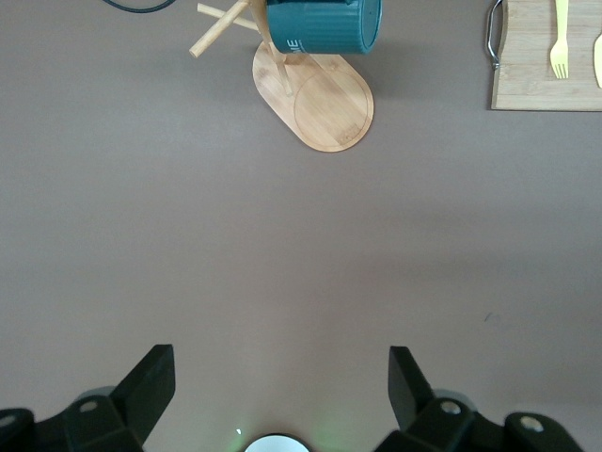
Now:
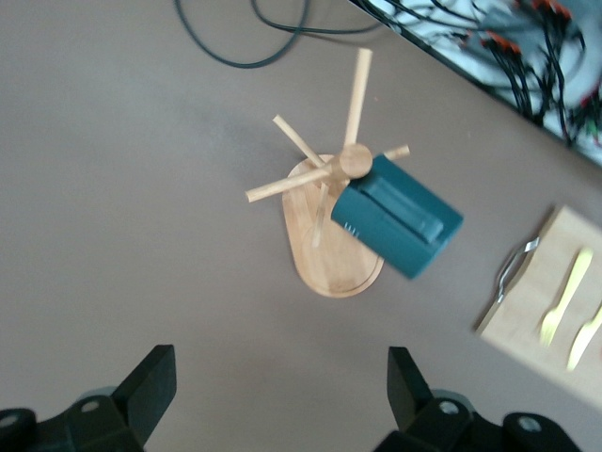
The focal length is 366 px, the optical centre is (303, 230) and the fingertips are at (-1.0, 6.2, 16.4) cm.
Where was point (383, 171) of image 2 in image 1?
out of view
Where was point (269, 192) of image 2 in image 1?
[206, 40]
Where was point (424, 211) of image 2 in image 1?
out of view
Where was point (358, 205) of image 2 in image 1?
[283, 16]
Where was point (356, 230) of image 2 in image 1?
[297, 41]
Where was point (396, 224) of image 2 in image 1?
[315, 4]
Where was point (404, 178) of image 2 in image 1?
out of view
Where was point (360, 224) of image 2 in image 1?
[295, 32]
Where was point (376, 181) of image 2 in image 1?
out of view
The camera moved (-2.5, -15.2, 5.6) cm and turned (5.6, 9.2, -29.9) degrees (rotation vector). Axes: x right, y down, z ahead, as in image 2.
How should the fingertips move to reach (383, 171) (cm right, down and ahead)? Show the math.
Match in image 1: out of view, so can't triangulate
Depth by eye ≈ 29.7 cm
Right of the camera = (x - centre x) · depth / focal length = (383 - 303) · 29.7 / 366 = 6.5 cm
Down from the camera = (y - centre y) · depth / focal length = (171 - 230) · 29.7 / 366 = -4.8 cm
Offset = (right, down, depth) - fingertips = (6.5, -4.8, 29.7) - (-1.0, 6.2, 16.4) = (7.5, -11.0, 13.3) cm
Is that point where the fingertips would close? no
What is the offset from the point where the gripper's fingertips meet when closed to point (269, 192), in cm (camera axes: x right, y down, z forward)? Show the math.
Match in image 1: (206, 40)
Lens distortion: small
With the camera's turn undone = (206, 40) rotated by (-5.6, -9.2, 29.9) degrees = (249, 40)
Shift in y = 40 - 192 = -152 px
Pixels from centre = 40 - 230 = -190 px
Depth = (focal length · move down - pixels from centre · move ahead) / shift = (366 · (-15.2) - (-190) · 5.6) / (-152) = (-5563.2 - (-1064)) / (-152) = -4499.2 / (-152) = 29.6 cm
Right of the camera = (x - centre x) · depth / focal length = (269 - 303) · 29.6 / 366 = -2.7 cm
Down from the camera = (y - centre y) · depth / focal length = (192 - 230) · 29.6 / 366 = -3.1 cm
Offset = (right, down, depth) - fingertips = (-2.7, -3.1, 29.6) - (-1.0, 6.2, 16.4) = (-1.7, -9.3, 13.2) cm
Is that point where the fingertips would close? no
